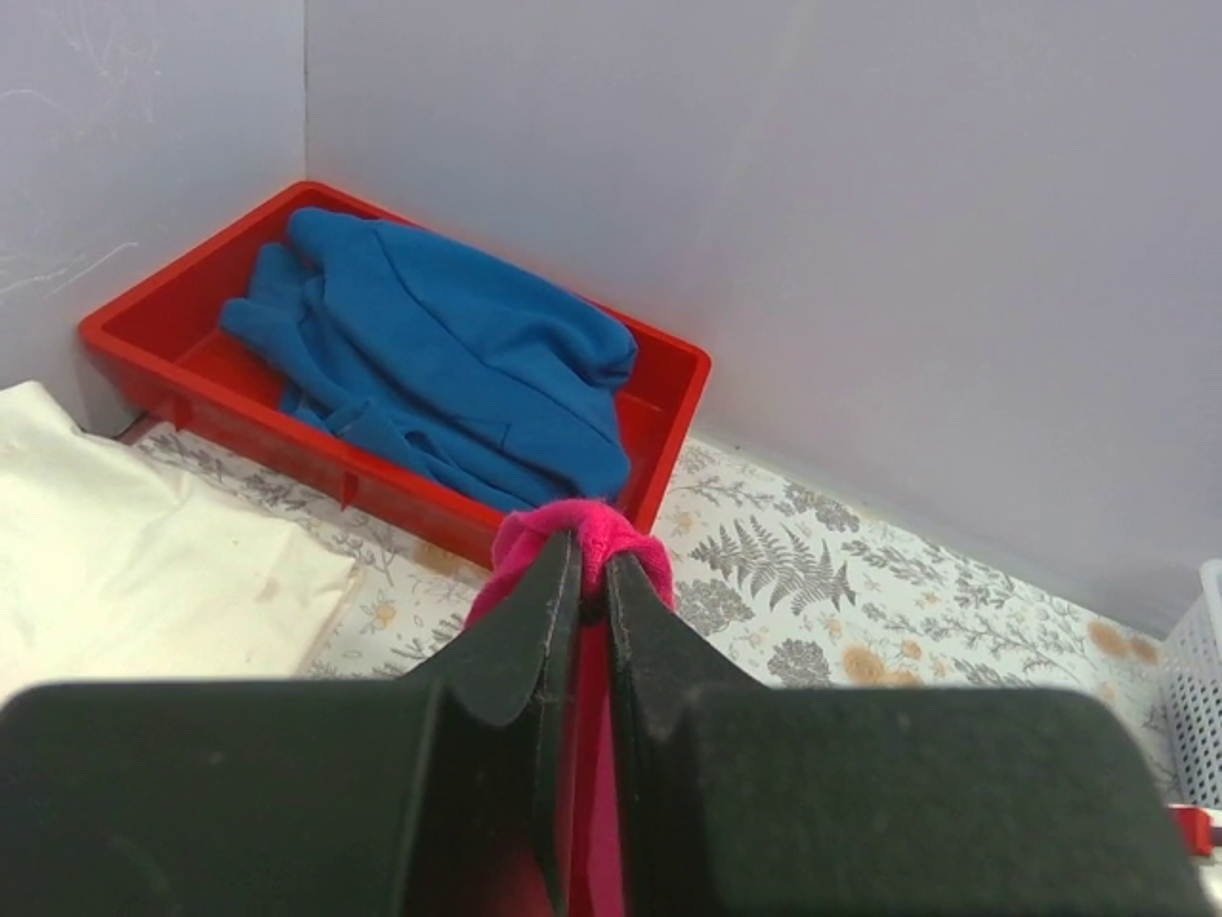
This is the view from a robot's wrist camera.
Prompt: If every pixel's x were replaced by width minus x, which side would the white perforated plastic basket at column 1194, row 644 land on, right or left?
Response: left

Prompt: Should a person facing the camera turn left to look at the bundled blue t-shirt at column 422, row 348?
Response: no

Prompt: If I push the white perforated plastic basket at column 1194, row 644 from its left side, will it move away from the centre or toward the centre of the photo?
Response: away from the centre

